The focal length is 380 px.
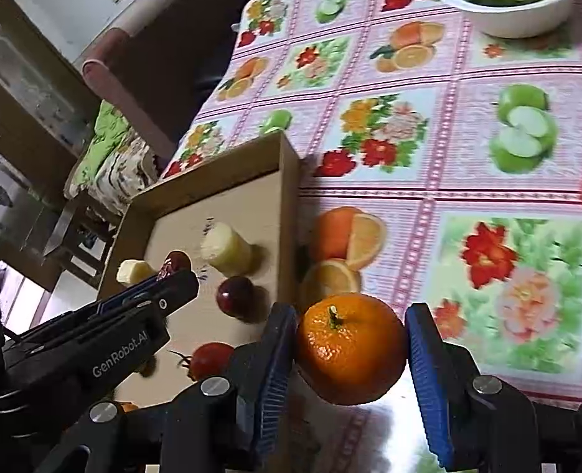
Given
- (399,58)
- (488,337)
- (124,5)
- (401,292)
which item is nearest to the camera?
(488,337)

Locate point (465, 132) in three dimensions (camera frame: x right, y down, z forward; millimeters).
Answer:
(126, -76, 251)

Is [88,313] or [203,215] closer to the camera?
[88,313]

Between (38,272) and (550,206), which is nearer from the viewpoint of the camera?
(550,206)

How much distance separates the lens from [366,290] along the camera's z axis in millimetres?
234

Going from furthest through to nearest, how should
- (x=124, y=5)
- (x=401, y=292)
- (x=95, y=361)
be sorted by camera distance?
(x=124, y=5) > (x=401, y=292) > (x=95, y=361)

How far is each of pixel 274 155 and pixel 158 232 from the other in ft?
0.53

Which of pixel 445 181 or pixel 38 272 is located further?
pixel 38 272

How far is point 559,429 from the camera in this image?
2.37 inches

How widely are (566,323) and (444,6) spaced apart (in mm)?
356

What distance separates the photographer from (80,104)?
9.486ft

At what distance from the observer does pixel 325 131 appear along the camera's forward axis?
34.3 centimetres

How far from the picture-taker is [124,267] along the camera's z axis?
34.3cm

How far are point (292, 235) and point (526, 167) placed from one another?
16.8cm

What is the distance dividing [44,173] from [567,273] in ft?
11.00

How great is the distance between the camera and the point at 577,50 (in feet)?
0.72

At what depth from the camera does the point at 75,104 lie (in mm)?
2852

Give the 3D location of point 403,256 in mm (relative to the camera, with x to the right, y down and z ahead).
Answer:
(70, 13, 232)

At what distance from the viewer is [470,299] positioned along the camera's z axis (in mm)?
192

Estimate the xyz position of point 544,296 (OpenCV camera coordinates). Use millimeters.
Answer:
(130, 34, 167)

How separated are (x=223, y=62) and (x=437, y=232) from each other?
4.412ft

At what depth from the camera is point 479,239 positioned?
207mm

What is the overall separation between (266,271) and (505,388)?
0.22m
